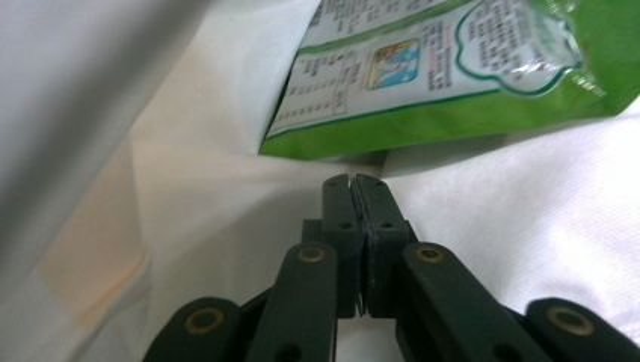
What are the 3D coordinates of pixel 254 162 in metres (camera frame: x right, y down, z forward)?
(-0.030, -0.009, 0.149)

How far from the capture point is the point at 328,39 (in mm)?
162

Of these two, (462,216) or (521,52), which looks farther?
(462,216)

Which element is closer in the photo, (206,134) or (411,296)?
(411,296)

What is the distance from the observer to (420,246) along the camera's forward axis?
0.244 feet

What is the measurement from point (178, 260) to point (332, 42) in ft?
0.395

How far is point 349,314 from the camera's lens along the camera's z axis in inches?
3.18

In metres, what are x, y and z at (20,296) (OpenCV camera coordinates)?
(-0.108, 0.041, 0.117)

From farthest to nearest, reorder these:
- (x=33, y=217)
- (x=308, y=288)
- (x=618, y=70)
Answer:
(x=33, y=217), (x=618, y=70), (x=308, y=288)

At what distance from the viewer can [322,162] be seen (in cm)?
15.2

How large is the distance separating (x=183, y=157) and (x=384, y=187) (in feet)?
0.304

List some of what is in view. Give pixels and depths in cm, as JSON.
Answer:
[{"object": "cloth", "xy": [225, 204], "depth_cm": 13.9}, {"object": "packet", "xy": [446, 67], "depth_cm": 12.2}]

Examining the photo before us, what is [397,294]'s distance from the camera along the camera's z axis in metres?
0.076

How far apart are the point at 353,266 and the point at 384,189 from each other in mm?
30

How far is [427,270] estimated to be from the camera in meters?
0.065

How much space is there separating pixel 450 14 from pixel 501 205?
3.19 inches

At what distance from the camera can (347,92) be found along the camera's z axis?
13.8cm

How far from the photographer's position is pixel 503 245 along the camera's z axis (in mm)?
128
